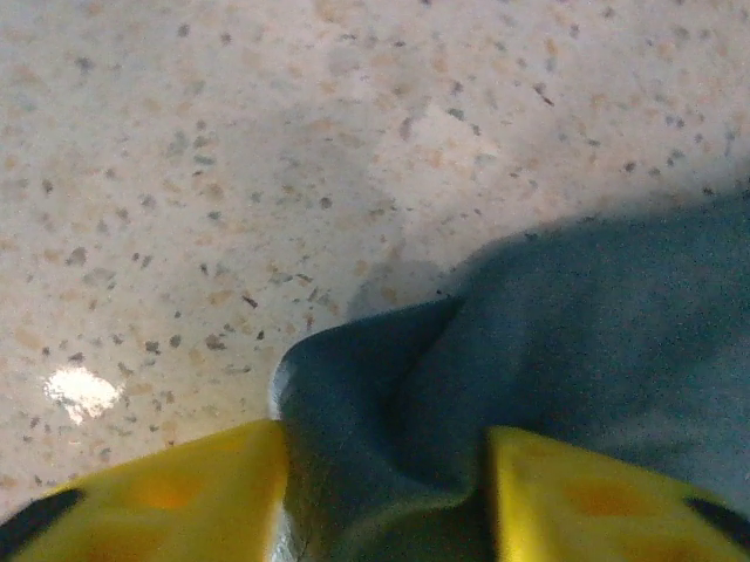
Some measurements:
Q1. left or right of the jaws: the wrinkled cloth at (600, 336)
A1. right

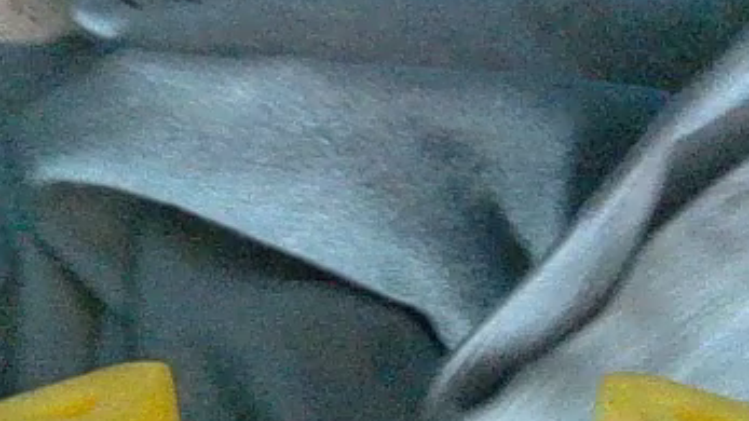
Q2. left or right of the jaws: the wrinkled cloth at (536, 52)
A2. right

